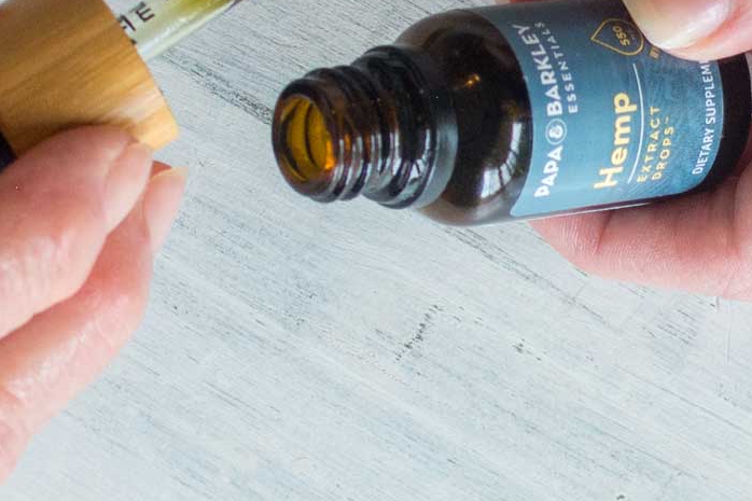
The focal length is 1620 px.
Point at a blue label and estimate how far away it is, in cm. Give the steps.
Pixel: (609, 108)
Endpoints: (518, 4), (682, 192)
Size in pixels = sqrt((682 - 518)**2 + (192 - 4)**2) = 249 px
True size ~ 3.5 cm
Distance = focal length * true size / size in pixels = 1620 * 3.5 / 249 = 22.8 cm
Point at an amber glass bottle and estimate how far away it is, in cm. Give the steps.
Pixel: (512, 119)
Endpoints: (270, 131), (749, 106)
Size in pixels = sqrt((749 - 270)**2 + (131 - 106)**2) = 480 px
True size ~ 6.6 cm
Distance = focal length * true size / size in pixels = 1620 * 6.6 / 480 = 22.3 cm
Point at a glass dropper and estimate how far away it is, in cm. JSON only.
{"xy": [148, 26], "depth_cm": 21.6}
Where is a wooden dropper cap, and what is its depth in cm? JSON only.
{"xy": [27, 93], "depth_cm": 19.4}
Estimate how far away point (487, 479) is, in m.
0.284
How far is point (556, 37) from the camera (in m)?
0.225
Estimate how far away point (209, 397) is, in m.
0.283
